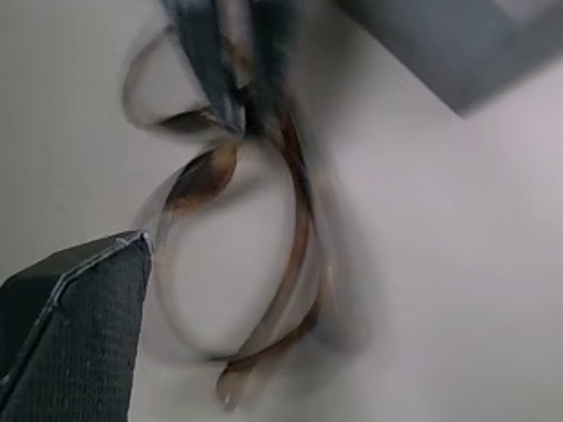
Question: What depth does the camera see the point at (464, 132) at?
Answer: 20.7 centimetres

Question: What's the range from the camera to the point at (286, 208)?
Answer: 18.7 centimetres

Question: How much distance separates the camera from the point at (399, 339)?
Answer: 16.8 centimetres

